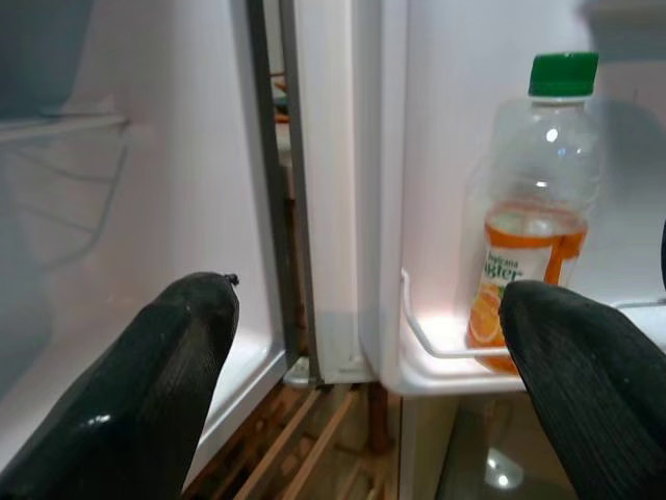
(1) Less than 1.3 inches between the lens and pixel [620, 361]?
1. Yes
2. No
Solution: 2
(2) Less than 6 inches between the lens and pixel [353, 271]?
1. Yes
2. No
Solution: 2
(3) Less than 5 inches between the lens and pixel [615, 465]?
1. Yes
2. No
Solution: 1
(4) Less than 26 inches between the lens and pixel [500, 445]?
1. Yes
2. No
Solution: 2
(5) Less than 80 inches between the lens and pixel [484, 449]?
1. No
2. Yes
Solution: 2
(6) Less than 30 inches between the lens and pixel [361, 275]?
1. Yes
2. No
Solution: 1
